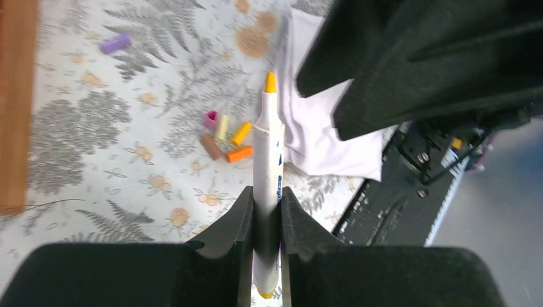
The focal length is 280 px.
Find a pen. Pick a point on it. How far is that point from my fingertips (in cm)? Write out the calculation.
Where the fingertips would meet: at (267, 192), depth ≈ 14.9 cm
Pen: at (268, 132), depth ≈ 10.4 cm
Forward = object depth − fingertip depth = 10.4 − 14.9 = -4.5 cm
Right of the fingertips ≈ 0.1 cm
Down from the fingertips ≈ -2.8 cm
Total distance = √(forward² + right² + down²) = √((-4.5)² + 0.1² + (-2.8)²) = 5.3 cm
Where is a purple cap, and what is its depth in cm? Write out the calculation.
Pixel: (119, 41)
Opposite edges: (101, 49), (129, 38)
Size in the image = √((129 − 101)² + (49 − 38)²) = 30 px
Actual size ≈ 3.2 cm
Depth = focal length × actual size / size in the image = 280 × 3.2 / 30 = 29.9 cm
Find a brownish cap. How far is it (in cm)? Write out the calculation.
Pixel: (214, 150)
Opposite edges: (203, 135), (218, 158)
Size in the image = √((218 − 203)² + (158 − 135)²) = 27 px
Actual size ≈ 3.2 cm
Depth = focal length × actual size / size in the image = 280 × 3.2 / 27 = 33.2 cm
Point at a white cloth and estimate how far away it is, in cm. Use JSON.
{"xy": [323, 156], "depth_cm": 33.8}
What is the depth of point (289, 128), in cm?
32.0
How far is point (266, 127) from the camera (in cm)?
10.4
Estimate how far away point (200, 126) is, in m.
0.319
